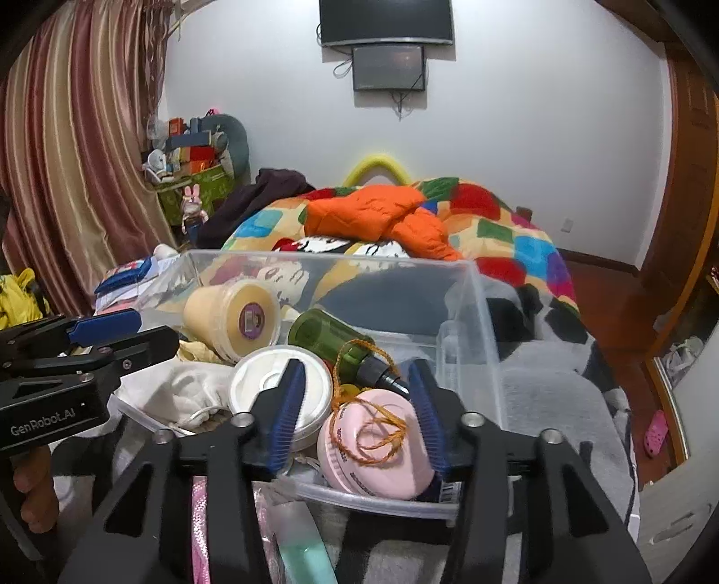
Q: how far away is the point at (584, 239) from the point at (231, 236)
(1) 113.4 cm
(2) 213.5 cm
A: 2
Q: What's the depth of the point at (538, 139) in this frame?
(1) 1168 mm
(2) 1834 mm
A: 1
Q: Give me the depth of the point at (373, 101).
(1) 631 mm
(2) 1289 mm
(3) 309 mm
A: 2
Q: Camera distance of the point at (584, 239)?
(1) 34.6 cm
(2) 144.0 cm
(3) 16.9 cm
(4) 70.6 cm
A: 2
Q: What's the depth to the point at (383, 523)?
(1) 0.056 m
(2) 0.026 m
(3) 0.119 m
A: 3
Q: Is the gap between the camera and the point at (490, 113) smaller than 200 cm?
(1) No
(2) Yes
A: 2
